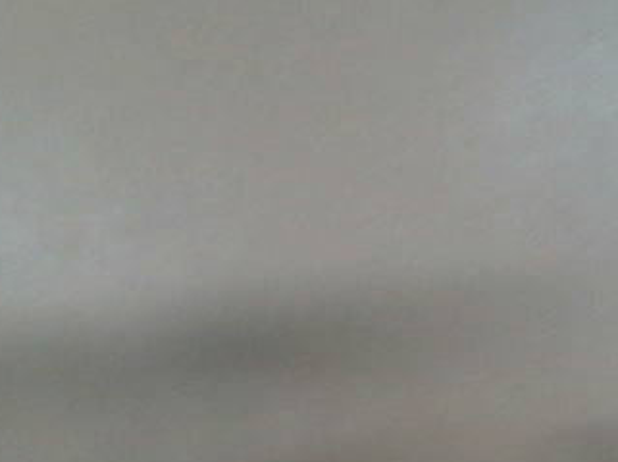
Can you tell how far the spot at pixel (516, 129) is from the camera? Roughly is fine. About 23 centimetres.
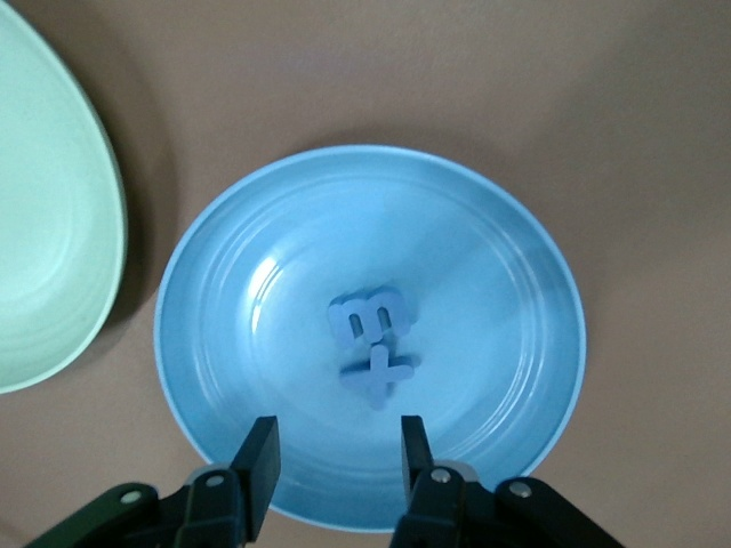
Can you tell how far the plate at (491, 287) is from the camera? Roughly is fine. About 21 centimetres.
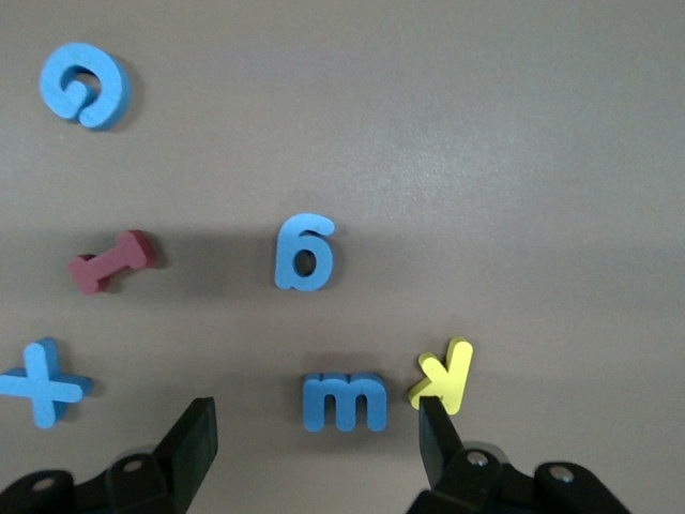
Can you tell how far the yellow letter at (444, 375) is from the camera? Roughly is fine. About 18 centimetres.
